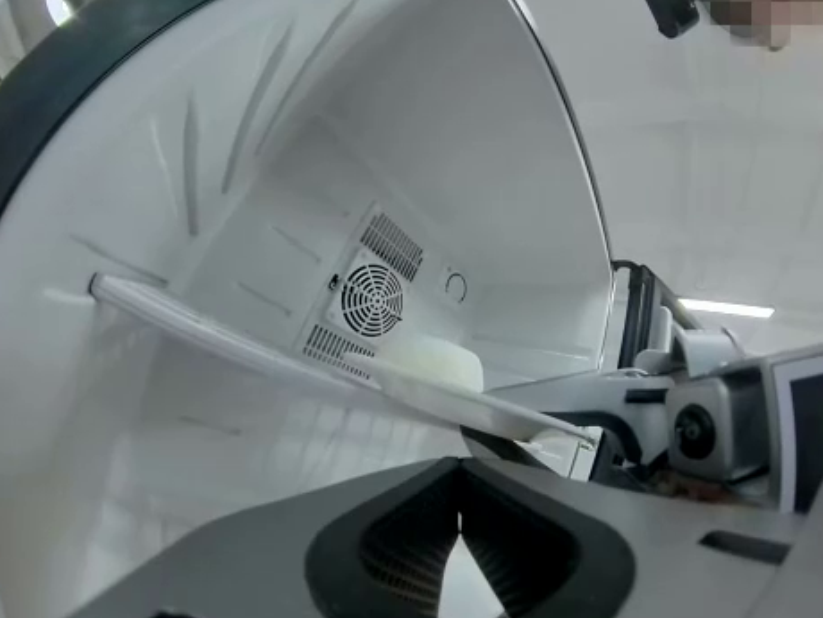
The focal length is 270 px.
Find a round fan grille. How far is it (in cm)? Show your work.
Position in the image: (371, 292)
Endpoints: (372, 264), (372, 335)
Span in pixels = 335 − 264 = 71 px
True span ≈ 8.1 cm
Depth = focal length × true span ÷ span in pixels = 270 × 8.1 ÷ 71 = 30.8 cm
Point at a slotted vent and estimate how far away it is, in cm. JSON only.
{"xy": [383, 239], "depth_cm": 30.3}
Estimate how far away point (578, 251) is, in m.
0.302
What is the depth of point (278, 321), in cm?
22.4
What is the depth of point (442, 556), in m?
0.089
